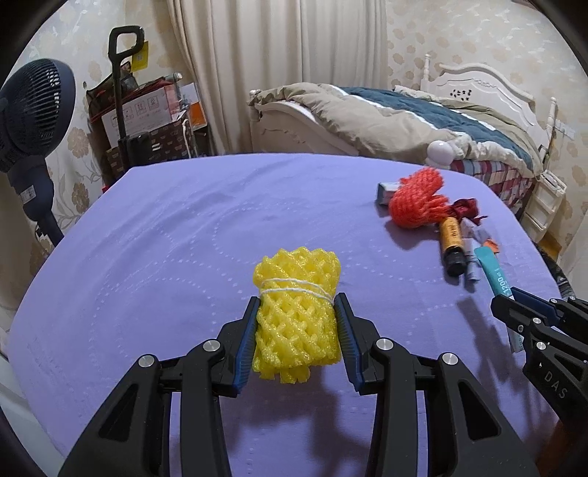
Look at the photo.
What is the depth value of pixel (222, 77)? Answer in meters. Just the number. 1.322
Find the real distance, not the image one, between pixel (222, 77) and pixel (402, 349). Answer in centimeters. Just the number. 194.3
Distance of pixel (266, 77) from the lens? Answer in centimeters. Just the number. 146.3
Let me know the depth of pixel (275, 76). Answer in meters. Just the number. 1.480
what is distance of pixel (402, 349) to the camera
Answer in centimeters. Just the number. 7.1
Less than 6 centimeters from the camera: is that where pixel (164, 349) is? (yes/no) no
